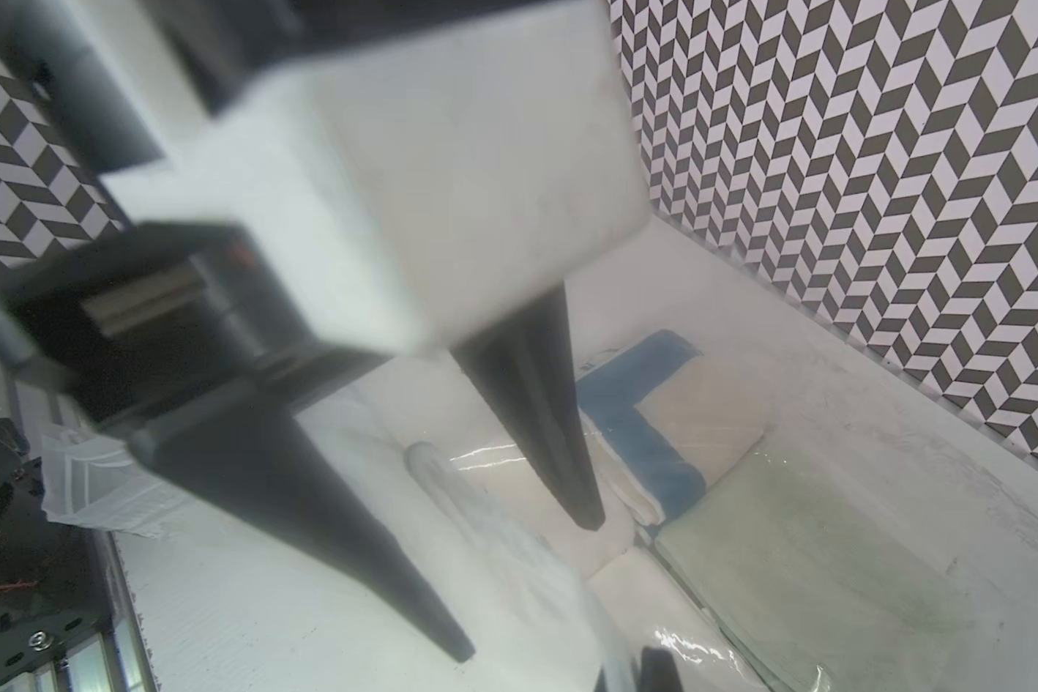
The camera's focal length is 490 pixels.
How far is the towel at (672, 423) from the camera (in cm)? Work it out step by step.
Actual size ≈ 17.4 cm
Edge pixels: (616, 352), (717, 480)
Size in the image = √((717 − 616)² + (480 − 352)²) = 163 px
Depth = focal length × actual size / size in the image = 490 × 17.4 / 163 = 52.3 cm
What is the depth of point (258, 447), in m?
0.10
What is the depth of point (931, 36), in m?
0.41
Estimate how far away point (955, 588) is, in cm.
42.6
